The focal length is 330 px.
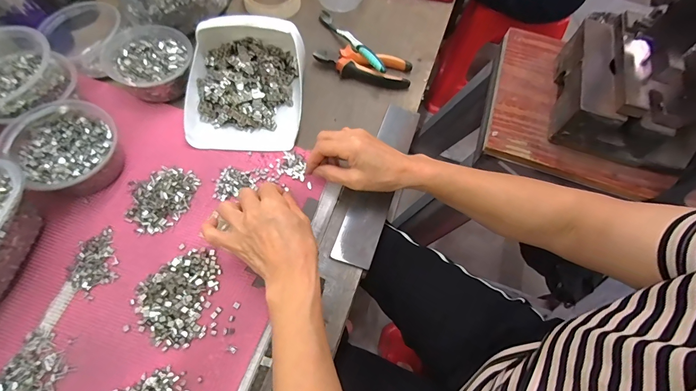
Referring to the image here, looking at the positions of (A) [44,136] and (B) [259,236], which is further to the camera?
(A) [44,136]

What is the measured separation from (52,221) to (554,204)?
0.581 metres

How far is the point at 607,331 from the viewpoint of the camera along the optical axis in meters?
0.263

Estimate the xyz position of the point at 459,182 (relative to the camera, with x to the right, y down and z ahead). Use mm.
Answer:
(129, -15, 383)

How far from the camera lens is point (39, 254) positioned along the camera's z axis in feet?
1.234

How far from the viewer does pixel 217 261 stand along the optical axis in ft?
1.250

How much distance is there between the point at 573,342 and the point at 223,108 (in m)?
0.465

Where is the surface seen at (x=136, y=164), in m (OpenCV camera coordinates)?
(-0.273, -0.040, 0.429)

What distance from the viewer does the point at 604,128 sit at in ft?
1.570

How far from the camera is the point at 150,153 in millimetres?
438

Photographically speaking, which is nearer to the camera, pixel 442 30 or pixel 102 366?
pixel 102 366

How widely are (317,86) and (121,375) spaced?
42.8cm

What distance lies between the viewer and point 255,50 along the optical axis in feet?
1.560

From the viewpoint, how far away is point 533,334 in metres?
0.517

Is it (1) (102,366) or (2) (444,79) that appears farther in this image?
(2) (444,79)

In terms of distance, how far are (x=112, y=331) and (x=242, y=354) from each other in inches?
5.43

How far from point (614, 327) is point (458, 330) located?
313 millimetres

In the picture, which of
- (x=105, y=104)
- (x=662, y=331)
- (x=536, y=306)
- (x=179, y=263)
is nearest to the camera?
(x=662, y=331)

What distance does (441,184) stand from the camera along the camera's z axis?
38.1 centimetres

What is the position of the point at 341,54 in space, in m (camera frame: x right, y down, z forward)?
(-0.010, -0.220, 0.518)

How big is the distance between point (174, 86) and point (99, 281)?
263 millimetres

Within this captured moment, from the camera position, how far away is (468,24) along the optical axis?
110.3 centimetres

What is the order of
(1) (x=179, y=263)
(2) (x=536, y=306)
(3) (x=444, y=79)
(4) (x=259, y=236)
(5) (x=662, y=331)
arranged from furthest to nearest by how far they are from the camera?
(3) (x=444, y=79) → (2) (x=536, y=306) → (1) (x=179, y=263) → (4) (x=259, y=236) → (5) (x=662, y=331)
